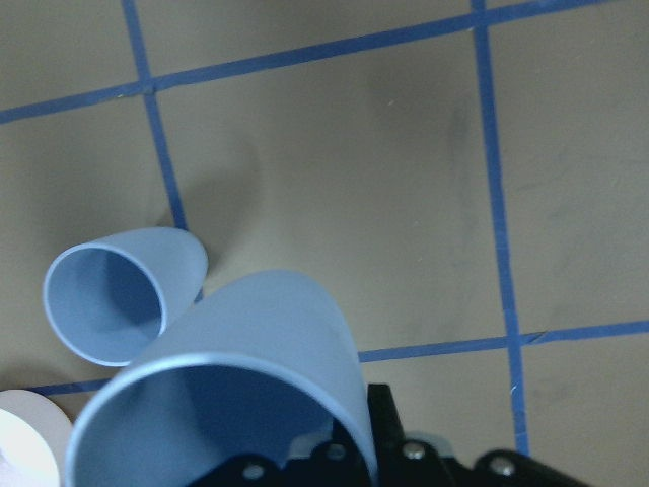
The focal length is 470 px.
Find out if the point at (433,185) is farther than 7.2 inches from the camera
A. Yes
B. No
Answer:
A. Yes
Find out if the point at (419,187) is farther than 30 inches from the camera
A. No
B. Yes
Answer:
A. No
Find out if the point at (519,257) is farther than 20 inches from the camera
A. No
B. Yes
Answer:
A. No
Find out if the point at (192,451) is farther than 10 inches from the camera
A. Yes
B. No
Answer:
B. No
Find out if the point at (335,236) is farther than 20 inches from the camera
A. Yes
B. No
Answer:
B. No
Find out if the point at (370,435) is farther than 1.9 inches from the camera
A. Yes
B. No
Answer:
A. Yes
